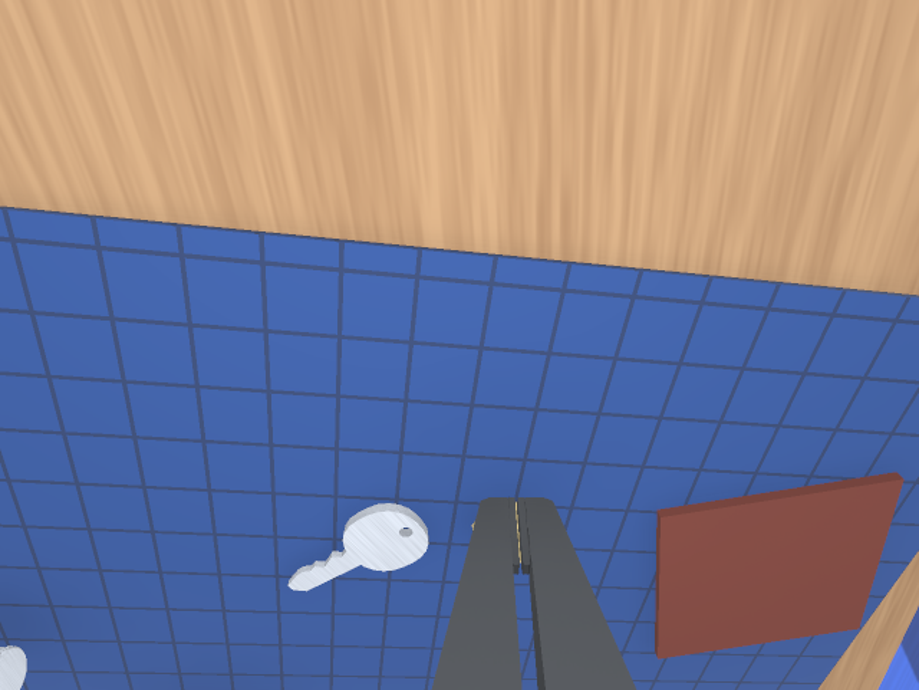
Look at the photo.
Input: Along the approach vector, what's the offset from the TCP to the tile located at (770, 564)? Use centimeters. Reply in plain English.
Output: Measured along the approach axis, the fingertips are short of the tile located at (770, 564) by 1.7 centimeters.
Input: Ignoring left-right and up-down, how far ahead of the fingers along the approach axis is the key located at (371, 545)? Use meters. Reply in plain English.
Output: Only counting the approach direction, the key located at (371, 545) is forward of the fingertip plane by 0.010 meters.
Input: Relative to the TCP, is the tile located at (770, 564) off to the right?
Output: Yes.
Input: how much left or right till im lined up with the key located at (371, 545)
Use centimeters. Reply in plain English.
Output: The side-to-side move that centers the gripper on the key located at (371, 545) is 4.0 centimeters to the left.
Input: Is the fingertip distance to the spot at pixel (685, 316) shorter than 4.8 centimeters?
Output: No.
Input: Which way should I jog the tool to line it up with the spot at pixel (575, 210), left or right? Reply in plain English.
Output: The lateral correction needed for the spot at pixel (575, 210) is to the right.
